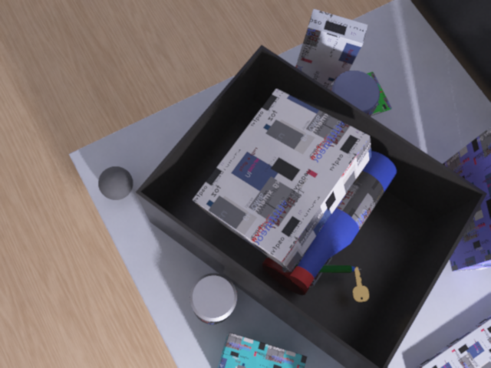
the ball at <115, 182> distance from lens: 0.78m
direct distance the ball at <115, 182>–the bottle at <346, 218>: 0.37m
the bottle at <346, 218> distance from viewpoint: 0.69m
